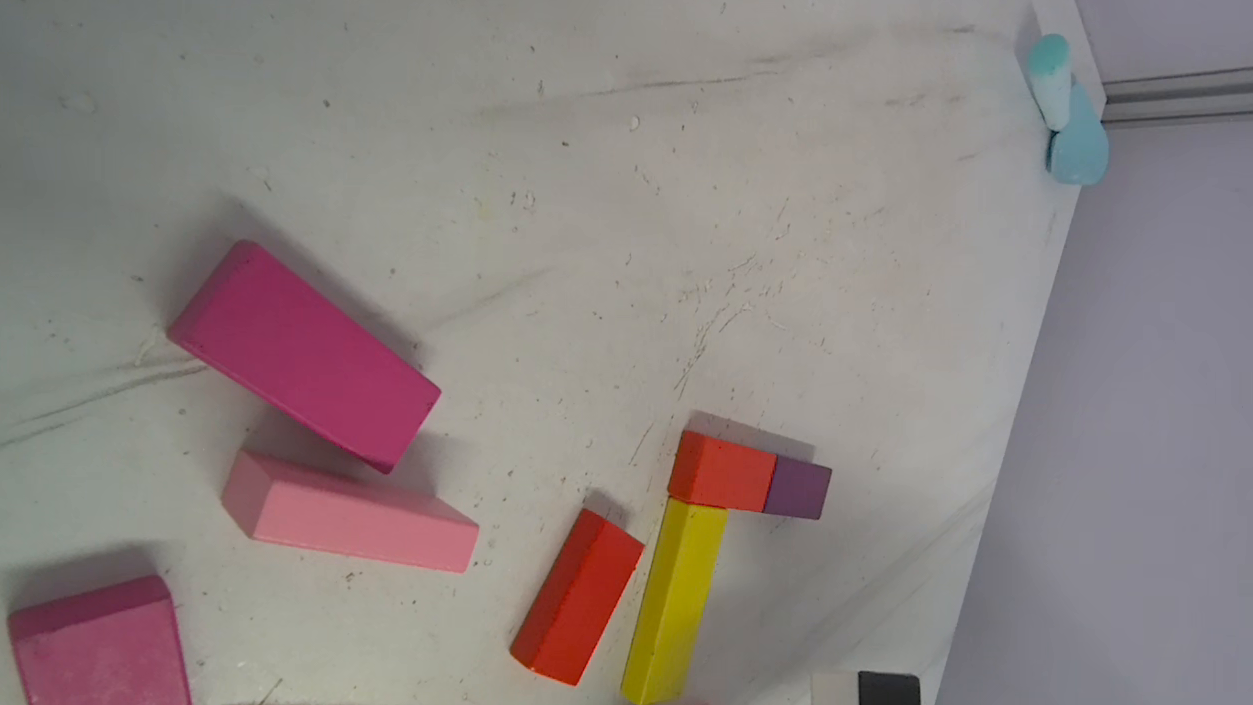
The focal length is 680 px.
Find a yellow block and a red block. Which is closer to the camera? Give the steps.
Yellow block: at (691, 524), depth ≈ 30.4 cm
Red block: at (571, 612), depth ≈ 26.1 cm
Depths: 26.1 < 30.4
Closer: red block
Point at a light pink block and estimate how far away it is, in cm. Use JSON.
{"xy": [298, 507], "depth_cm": 16.6}
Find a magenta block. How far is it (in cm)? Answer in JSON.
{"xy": [98, 645], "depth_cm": 15.4}
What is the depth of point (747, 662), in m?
0.393
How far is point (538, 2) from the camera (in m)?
0.212
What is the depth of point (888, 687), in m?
0.283
